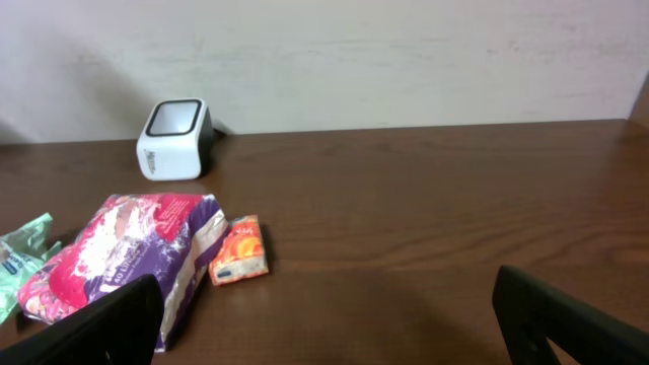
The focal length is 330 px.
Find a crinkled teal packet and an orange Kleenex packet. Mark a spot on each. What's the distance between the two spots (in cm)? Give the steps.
Crinkled teal packet: pixel (25, 254), depth ≈ 28.3 cm
Orange Kleenex packet: pixel (239, 264), depth ≈ 29.6 cm
Offset across the image ≈ 18.3 cm
Depth offset = 29.6 - 28.3 = 1.3 cm
Total distance = √(offset across the image² + depth offset²) = √(18.3² + 1.3²) = 18.3 cm
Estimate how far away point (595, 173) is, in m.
0.443
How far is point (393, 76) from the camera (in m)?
0.559
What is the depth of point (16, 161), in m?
0.565
